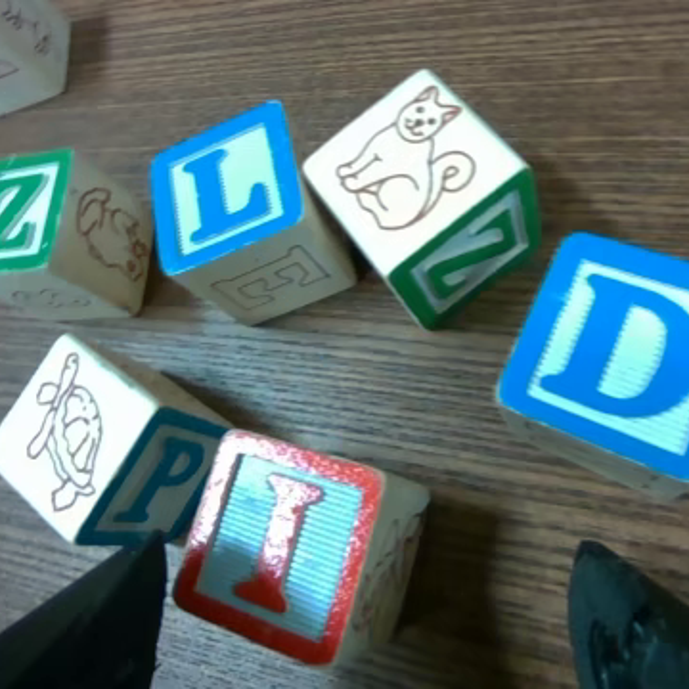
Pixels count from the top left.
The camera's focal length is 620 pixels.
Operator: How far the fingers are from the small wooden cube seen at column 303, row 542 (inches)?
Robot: Approx. 0.4 inches
